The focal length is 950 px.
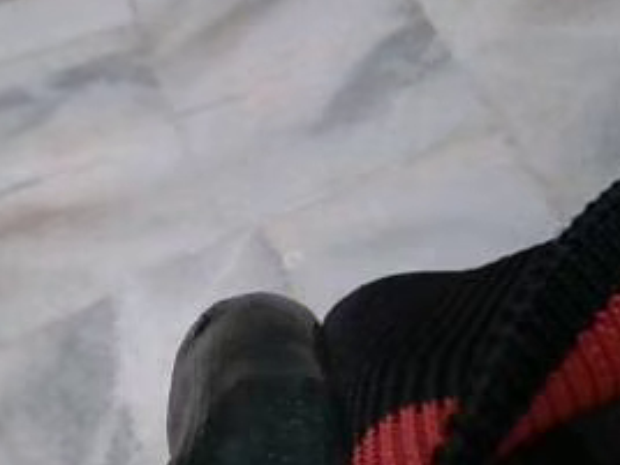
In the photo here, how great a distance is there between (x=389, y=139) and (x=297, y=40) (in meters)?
0.18

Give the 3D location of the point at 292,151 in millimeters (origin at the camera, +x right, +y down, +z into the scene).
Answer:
(-19, -82, 957)

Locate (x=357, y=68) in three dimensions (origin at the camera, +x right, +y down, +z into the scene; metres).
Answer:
(0.049, -0.174, 1.007)

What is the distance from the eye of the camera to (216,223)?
0.92 meters

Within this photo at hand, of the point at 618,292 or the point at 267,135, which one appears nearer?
the point at 618,292

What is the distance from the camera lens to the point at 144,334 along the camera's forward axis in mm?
864

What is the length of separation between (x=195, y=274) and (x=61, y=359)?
5.93 inches

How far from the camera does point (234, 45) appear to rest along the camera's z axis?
104.9 centimetres

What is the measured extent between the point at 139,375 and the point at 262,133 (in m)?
0.29

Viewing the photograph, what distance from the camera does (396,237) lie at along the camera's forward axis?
34.90 inches

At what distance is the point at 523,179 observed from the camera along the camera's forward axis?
0.90m

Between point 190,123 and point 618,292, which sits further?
point 190,123

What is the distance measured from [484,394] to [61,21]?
1.12m

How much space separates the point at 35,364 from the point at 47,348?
1.9cm

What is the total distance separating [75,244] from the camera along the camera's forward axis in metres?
0.93

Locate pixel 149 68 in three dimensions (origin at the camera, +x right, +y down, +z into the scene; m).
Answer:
(-0.182, -0.184, 1.048)

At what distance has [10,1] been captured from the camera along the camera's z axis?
114.2 centimetres

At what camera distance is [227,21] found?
3.510 feet

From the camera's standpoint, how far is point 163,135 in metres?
0.99
